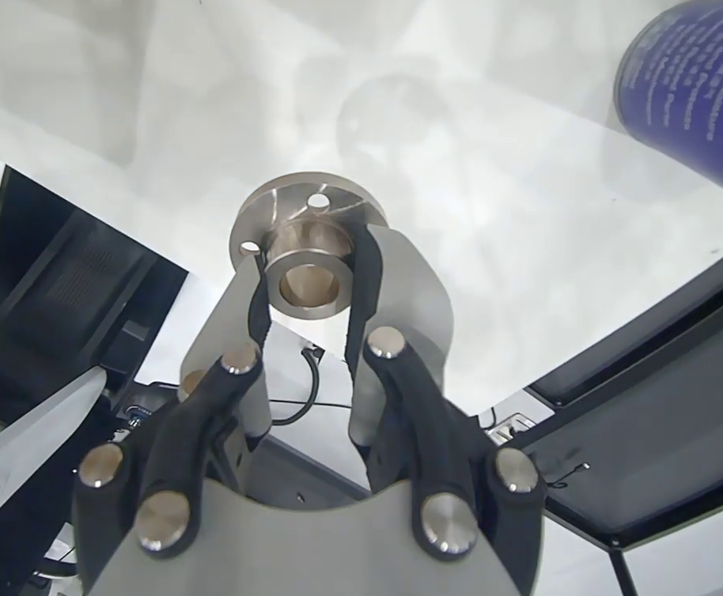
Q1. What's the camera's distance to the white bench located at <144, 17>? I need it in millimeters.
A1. 161 millimeters or so.

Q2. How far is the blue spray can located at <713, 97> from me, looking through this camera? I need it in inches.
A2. The depth is 4.6 inches.

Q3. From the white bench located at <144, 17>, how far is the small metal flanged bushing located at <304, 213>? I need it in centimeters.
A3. Just about 14.8 centimeters.

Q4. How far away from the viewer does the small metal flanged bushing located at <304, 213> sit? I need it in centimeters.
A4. Around 12.3 centimeters.

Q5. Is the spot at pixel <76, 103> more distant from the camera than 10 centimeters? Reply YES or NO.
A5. YES

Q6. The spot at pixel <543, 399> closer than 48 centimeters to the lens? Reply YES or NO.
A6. NO

